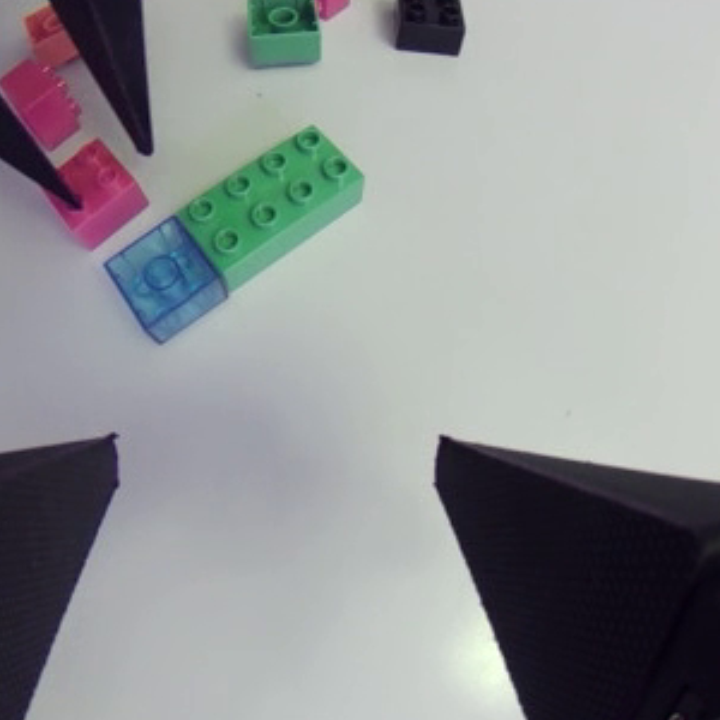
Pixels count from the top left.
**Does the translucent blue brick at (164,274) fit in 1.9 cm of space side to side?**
no

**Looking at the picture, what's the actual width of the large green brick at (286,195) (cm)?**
3.5 cm

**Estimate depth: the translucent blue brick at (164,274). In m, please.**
0.184 m

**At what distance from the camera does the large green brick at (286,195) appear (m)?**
0.193 m

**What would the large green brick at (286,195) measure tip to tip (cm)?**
6.1 cm

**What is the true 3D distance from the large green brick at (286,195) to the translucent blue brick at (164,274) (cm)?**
5.2 cm

